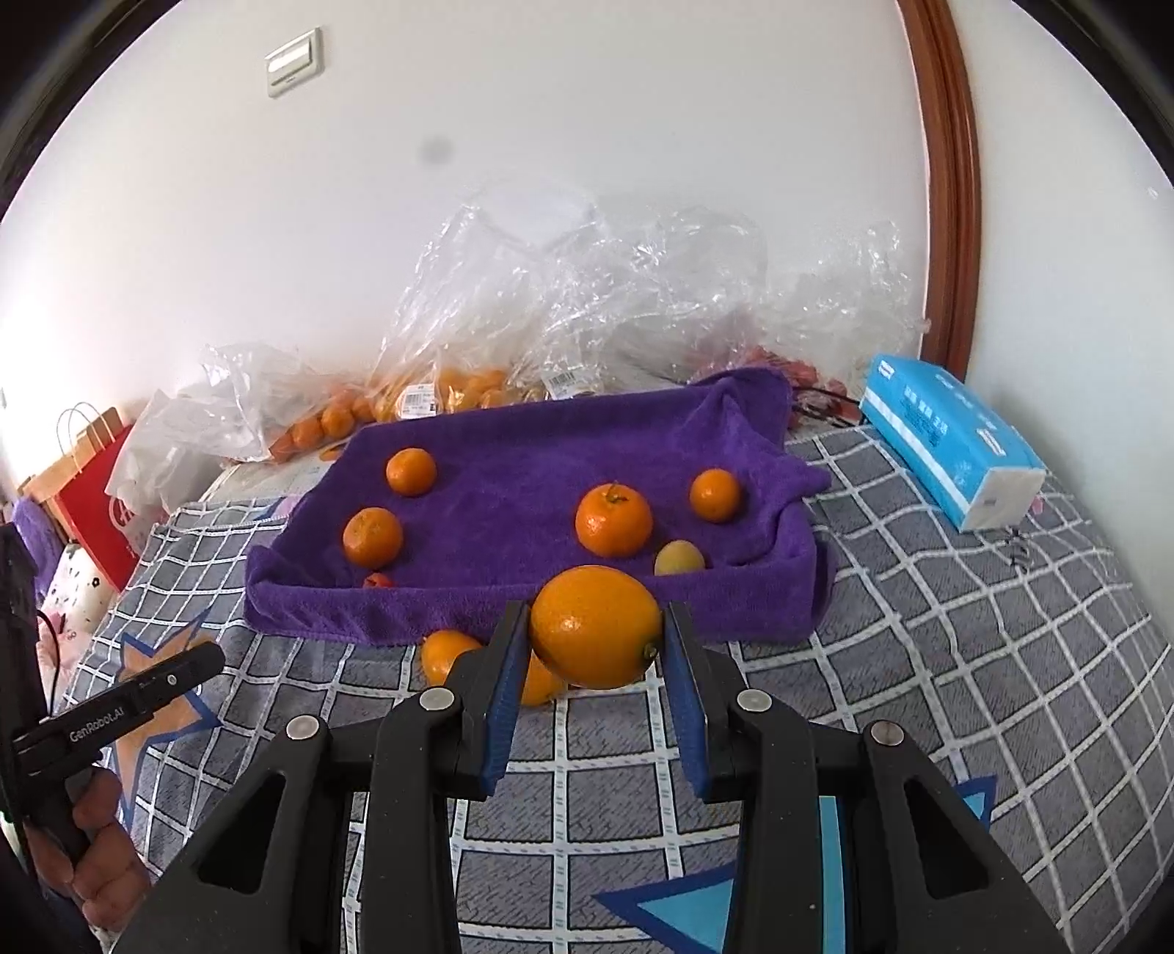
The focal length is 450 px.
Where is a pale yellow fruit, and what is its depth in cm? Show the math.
Location: (679, 560)
Edges: (655, 560), (702, 554)
Apparent size = √((702 − 655)² + (560 − 554)²) = 47 px
True size ≈ 2.5 cm
Distance from the camera = focal length × true size / apparent size = 450 × 2.5 / 47 = 23.9 cm
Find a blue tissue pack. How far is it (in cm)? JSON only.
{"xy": [947, 448], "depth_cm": 23.5}
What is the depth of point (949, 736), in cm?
12.8
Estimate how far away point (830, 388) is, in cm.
37.8
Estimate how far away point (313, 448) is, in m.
0.449
